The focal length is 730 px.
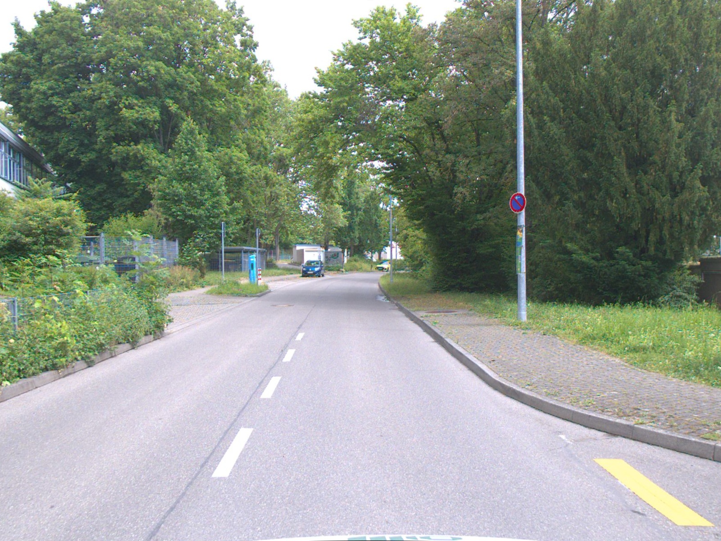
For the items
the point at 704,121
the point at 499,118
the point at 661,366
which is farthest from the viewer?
the point at 499,118

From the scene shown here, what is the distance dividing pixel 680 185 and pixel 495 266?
13.5 metres

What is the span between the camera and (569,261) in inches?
763

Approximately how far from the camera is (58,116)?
163 ft

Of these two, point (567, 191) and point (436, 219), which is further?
point (436, 219)

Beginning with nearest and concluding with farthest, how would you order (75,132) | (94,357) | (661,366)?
(661,366)
(94,357)
(75,132)

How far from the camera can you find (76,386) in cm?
909

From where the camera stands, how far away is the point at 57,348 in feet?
30.5

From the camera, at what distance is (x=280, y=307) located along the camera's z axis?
24.6 metres

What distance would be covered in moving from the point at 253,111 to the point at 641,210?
48.3 m

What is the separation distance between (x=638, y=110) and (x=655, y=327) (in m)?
7.29

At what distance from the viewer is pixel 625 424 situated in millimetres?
6799

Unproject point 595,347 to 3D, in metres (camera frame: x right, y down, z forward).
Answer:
(3.68, 1.15, 11.38)

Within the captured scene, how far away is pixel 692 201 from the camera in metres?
16.5

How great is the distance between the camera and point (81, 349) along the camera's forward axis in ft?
33.0

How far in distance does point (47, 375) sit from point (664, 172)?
14.0 metres

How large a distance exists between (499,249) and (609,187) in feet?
41.4

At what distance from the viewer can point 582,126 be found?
17977 mm

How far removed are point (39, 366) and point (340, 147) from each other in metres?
19.2

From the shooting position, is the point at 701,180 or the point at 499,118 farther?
the point at 499,118

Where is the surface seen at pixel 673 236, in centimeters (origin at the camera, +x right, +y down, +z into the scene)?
(758, -77, 1754)

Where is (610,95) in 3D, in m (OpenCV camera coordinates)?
(5.93, -3.94, 17.18)

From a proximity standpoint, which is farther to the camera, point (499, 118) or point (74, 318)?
point (499, 118)
